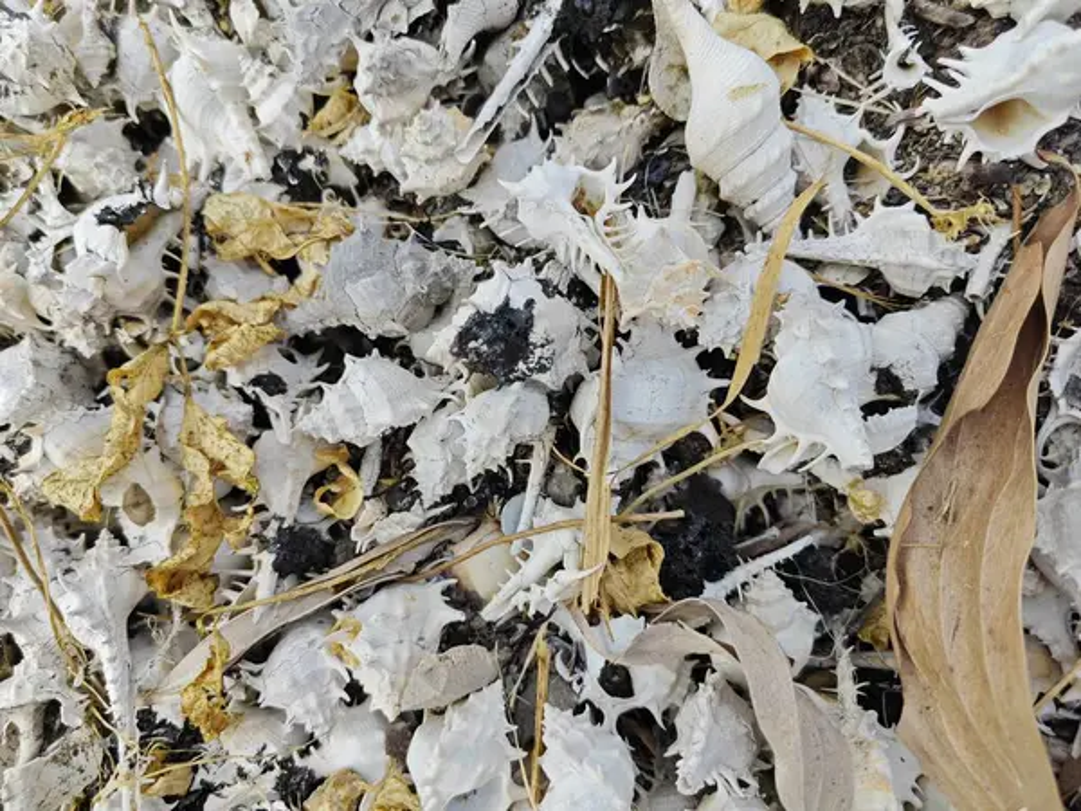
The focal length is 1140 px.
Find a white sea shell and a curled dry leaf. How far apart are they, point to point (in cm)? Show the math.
White sea shell: at (107, 628), depth ≈ 41.4 cm
Curled dry leaf: at (204, 507), depth ≈ 41.7 cm
Gap across the image ≈ 5.6 cm
Depth gap = 41.7 - 41.4 = 0.3 cm
Distance = sqrt(gap across the image^2 + depth gap^2) = sqrt(5.6^2 + 0.3^2) = 5.6 cm
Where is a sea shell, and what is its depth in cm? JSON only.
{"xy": [892, 249], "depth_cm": 38.6}
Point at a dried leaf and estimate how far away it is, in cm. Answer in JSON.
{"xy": [768, 294], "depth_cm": 37.5}
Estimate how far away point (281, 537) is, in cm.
41.9
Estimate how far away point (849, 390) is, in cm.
36.9
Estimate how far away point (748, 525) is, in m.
0.417
